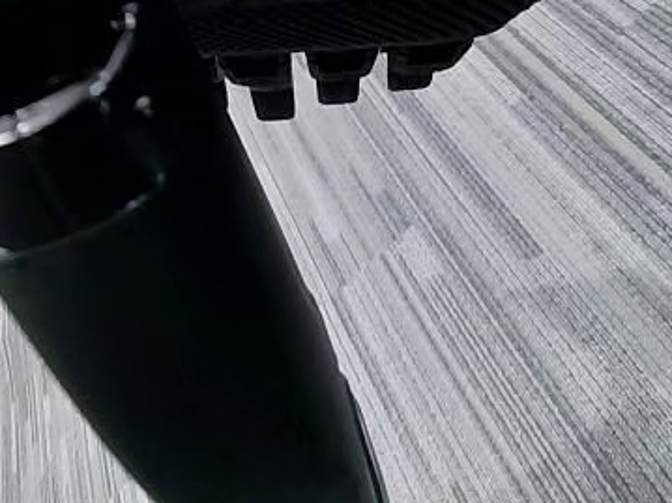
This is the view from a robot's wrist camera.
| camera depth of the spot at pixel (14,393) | 54.2 in |
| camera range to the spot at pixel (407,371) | 26.8 in |
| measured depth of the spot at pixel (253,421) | 2.7 in |
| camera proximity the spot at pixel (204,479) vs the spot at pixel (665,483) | The spot at pixel (204,479) |
